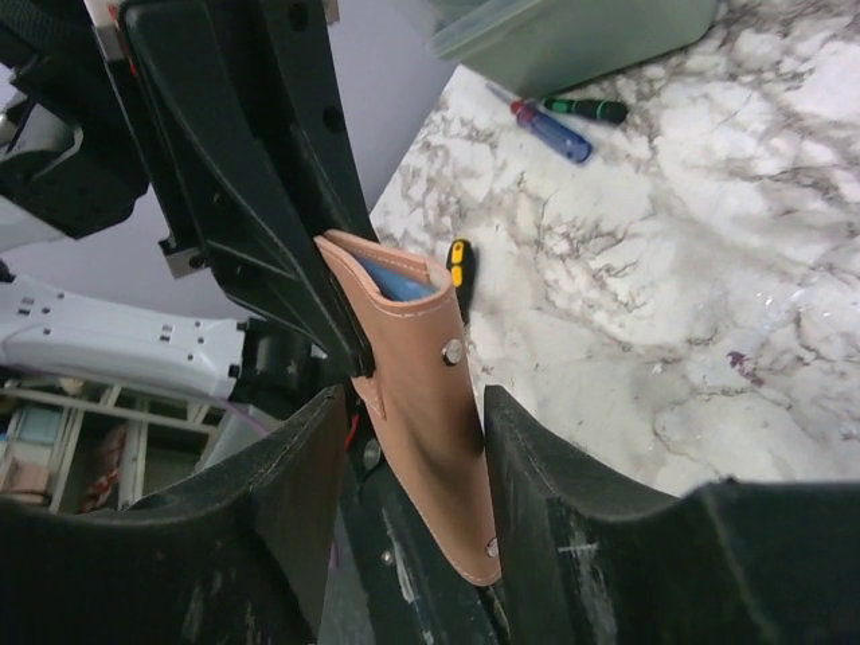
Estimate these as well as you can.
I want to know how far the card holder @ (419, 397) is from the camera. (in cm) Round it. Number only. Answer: 14
